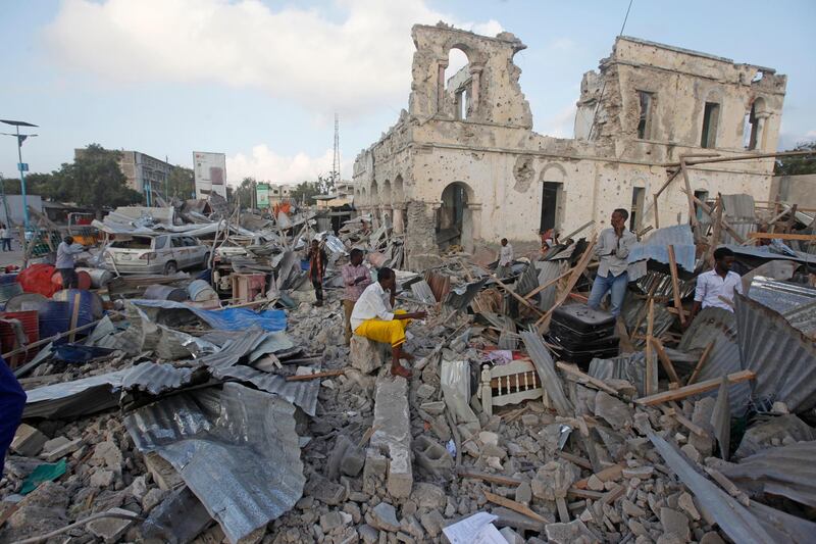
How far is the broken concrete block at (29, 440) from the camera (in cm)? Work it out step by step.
Endpoints: (34, 427), (21, 456)
Real size ≈ 26.7 cm
Apparent size = √((34 - 21)² + (456 - 427)²) = 32 px
Focal length ≈ 390 px
Depth = focal length × real size / apparent size = 390 × 26.7 / 32 = 325.4 cm
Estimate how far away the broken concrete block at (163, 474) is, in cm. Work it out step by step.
Endpoints: (147, 453), (174, 488)
Real size ≈ 33.8 cm
Apparent size = √((174 - 147)² + (488 - 453)²) = 44 px
Depth = focal length × real size / apparent size = 390 × 33.8 / 44 = 299.6 cm
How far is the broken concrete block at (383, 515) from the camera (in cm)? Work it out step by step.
Endpoints: (365, 517), (397, 517)
Real size ≈ 22.8 cm
Apparent size = 397 - 365 = 32 px
Depth = focal length × real size / apparent size = 390 × 22.8 / 32 = 277.9 cm
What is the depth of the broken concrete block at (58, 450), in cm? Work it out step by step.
Endpoints: (39, 457), (81, 438)
Real size ≈ 39.6 cm
Apparent size = √((81 - 39)² + (457 - 438)²) = 46 px
Depth = focal length × real size / apparent size = 390 × 39.6 / 46 = 335.7 cm
